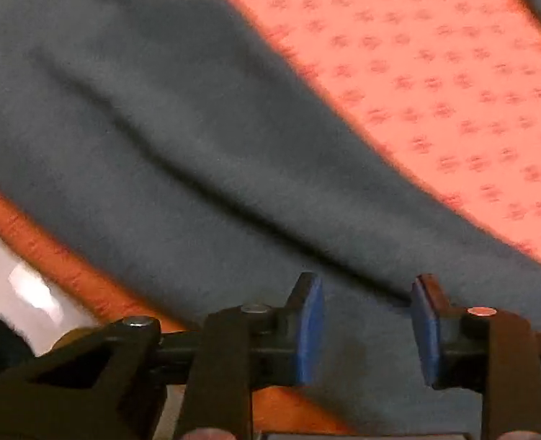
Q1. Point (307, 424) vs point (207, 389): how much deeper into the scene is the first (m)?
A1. 0.141 m

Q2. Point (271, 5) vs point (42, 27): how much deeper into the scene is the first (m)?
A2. 0.043 m

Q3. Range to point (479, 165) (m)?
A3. 0.281 m

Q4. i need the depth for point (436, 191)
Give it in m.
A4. 0.271 m

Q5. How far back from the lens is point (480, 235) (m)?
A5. 0.251 m

